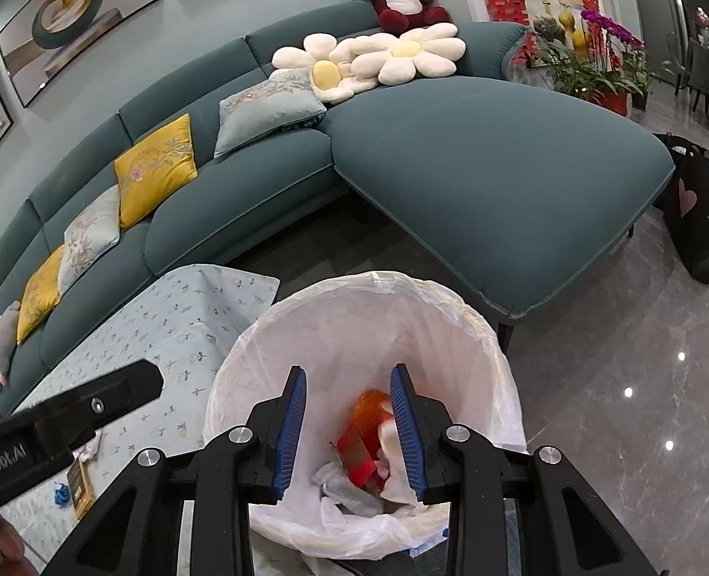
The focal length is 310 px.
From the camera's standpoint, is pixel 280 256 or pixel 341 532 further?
pixel 280 256

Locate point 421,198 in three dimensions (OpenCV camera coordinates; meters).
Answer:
(0.122, -0.161, 0.543)

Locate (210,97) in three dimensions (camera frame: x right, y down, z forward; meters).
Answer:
(-0.659, -0.890, 1.137)

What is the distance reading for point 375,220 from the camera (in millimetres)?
1165

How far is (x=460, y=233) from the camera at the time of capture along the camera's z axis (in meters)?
0.470

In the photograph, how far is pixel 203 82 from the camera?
111.1 centimetres

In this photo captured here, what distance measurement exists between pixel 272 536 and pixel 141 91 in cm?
179.0

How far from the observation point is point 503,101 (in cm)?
66.4

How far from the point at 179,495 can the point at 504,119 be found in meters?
0.795

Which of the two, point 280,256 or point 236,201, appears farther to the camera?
point 280,256

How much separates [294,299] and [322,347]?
0.075 metres

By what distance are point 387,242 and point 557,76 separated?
4.175ft

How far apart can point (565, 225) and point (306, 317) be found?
0.401 meters

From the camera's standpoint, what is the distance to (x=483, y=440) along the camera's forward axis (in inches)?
2.91

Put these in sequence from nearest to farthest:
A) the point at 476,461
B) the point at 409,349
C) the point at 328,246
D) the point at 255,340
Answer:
the point at 476,461
the point at 255,340
the point at 409,349
the point at 328,246

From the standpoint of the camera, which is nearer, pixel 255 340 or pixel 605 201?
pixel 255 340

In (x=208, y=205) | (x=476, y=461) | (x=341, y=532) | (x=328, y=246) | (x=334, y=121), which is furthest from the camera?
(x=328, y=246)

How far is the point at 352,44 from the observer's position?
1.109 metres

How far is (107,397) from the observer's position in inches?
3.30

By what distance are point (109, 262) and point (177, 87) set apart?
2.880ft

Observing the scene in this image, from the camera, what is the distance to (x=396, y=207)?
2.047 ft

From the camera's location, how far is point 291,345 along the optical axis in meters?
0.328

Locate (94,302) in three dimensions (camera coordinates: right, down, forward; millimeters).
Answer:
(-890, 41, 795)
